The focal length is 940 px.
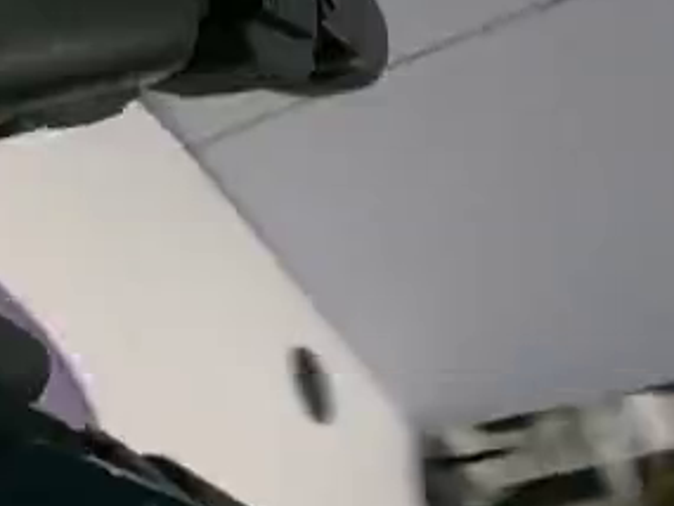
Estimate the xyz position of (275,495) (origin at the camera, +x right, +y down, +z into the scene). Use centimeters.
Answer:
(-3.3, 12.8, 48.6)

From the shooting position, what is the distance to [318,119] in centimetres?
52.1

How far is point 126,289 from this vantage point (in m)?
0.441

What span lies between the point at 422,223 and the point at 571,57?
0.442 ft

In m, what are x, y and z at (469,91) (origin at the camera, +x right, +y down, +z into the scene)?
(0.067, -0.085, 0.507)

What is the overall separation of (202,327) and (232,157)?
4.31 inches

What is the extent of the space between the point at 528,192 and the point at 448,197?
45 millimetres

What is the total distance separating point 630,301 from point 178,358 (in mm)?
319

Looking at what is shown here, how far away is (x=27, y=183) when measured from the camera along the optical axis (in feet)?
1.326

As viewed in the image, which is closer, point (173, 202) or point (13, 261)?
point (13, 261)

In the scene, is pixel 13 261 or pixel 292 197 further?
pixel 292 197

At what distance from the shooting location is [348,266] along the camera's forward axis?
1.992ft

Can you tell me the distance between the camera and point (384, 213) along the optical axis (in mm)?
573

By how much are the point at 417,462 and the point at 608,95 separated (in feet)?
0.991

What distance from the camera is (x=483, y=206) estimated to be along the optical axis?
56.9 cm

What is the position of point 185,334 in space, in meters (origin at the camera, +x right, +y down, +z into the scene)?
(-0.078, 0.042, 0.472)

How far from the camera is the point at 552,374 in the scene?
69.3 centimetres

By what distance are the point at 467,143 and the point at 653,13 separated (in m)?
0.113

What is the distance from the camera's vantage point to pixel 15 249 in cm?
37.8

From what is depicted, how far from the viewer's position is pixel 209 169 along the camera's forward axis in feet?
1.806
